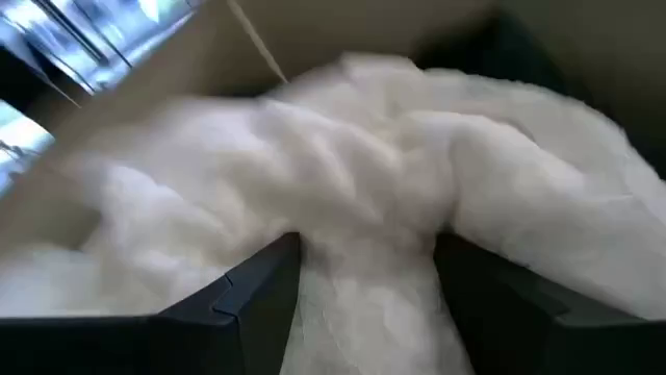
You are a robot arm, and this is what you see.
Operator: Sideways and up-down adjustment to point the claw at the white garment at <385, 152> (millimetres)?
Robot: Adjust 4 millimetres right and 32 millimetres up.
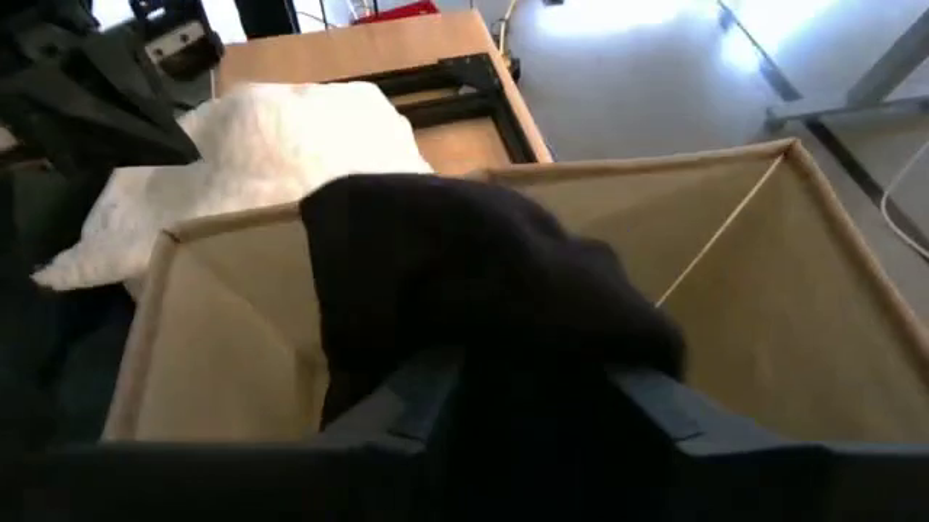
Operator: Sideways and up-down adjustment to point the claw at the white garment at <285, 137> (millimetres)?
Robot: Adjust 135 millimetres left and 24 millimetres up.
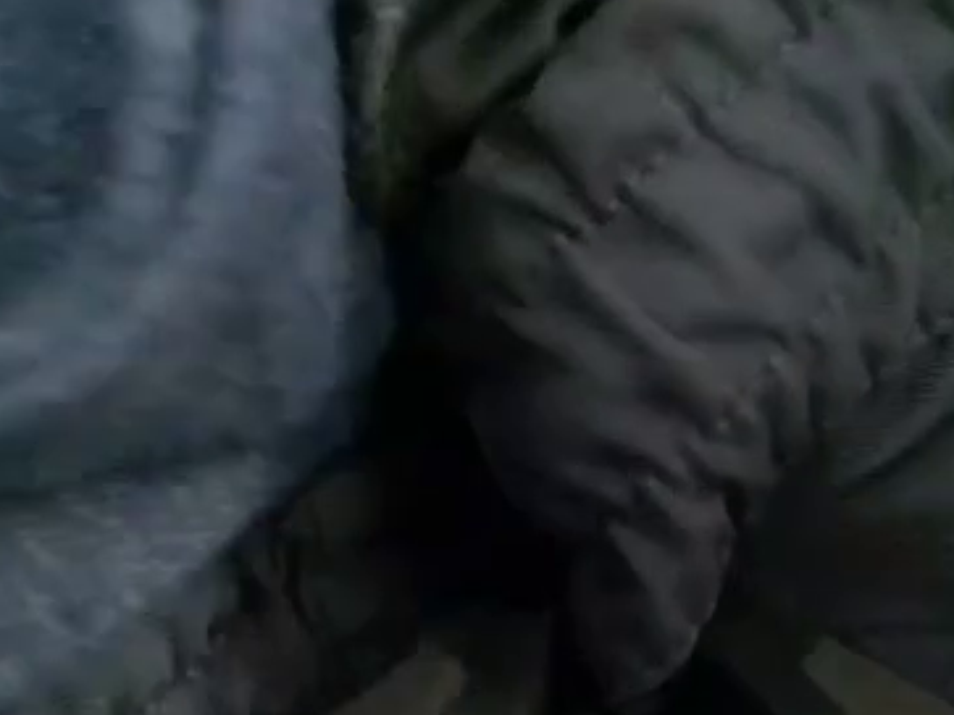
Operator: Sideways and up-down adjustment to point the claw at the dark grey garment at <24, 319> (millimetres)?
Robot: Adjust 50 millimetres left and 39 millimetres up.
